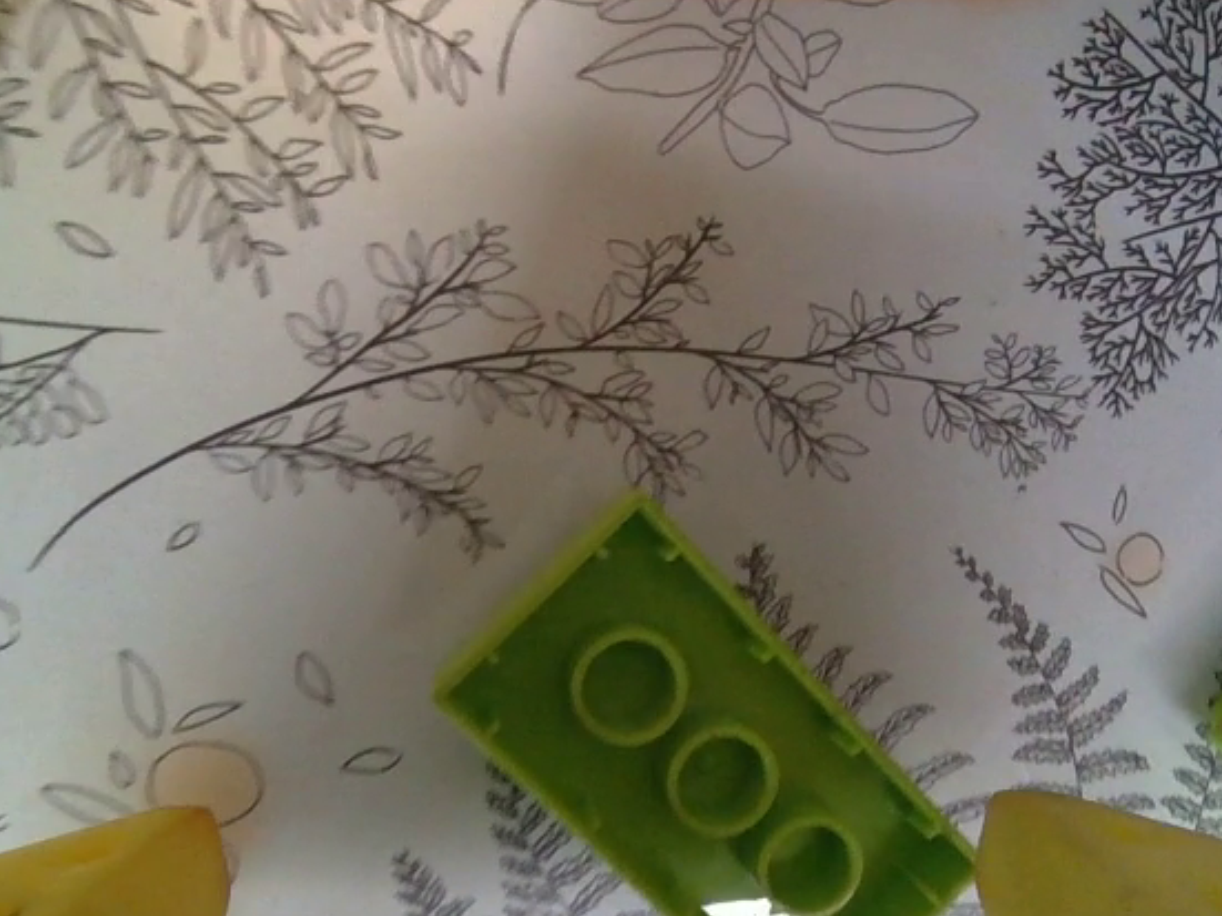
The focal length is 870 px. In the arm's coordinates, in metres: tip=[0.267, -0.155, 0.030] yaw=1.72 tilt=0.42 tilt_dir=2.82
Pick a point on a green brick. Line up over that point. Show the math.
Green brick: at (628, 690)
Going straight down, the gripper lands at: (596, 834)
Gap right in the picture ≈ 0.004 m
Gap up in the picture ≈ 0.016 m
Picture right, in the arm's axes = (cos(yaw), sin(yaw)) = (cos(1.72), sin(1.72)) = (-0.149, 0.989)
Picture up, in the arm's axes = (-sin(yaw), cos(yaw)) = (-0.989, -0.149)
Move = gap right * picture right + gap up * picture up = 0.004 * (-0.149, 0.989) + 0.016 * (-0.989, -0.149) = (-0.016, 0.002) m
Goal = tip + move = (0.267, -0.155) + (-0.016, 0.002) = (0.251, -0.153) m
Length of the move = sqrt((-0.016)^2 + 0.002^2) = 0.016 m
Lined up before moving (within 0.02 m)? 0.016 < 0.02, so yes
